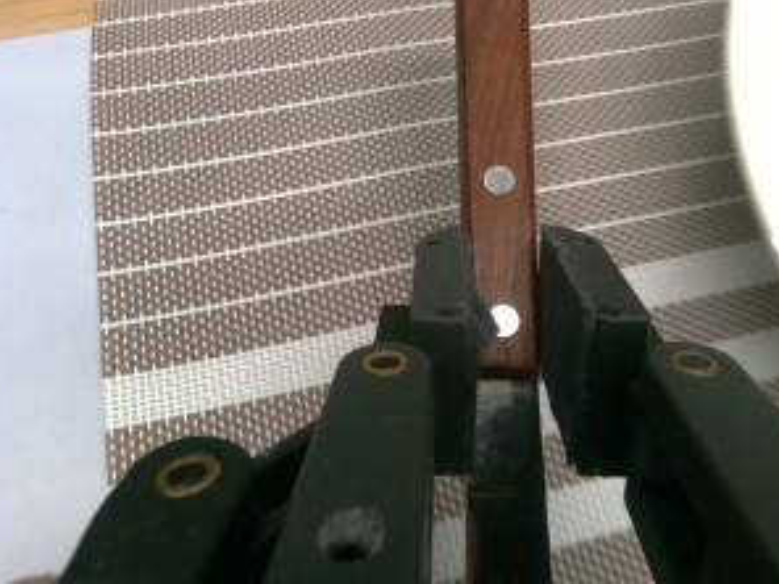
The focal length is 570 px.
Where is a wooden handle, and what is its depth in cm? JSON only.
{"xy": [493, 11], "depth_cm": 11.1}
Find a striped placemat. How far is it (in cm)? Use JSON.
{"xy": [275, 77], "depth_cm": 15.7}
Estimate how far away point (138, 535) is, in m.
0.05
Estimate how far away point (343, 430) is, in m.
0.06
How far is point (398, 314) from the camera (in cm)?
9.1
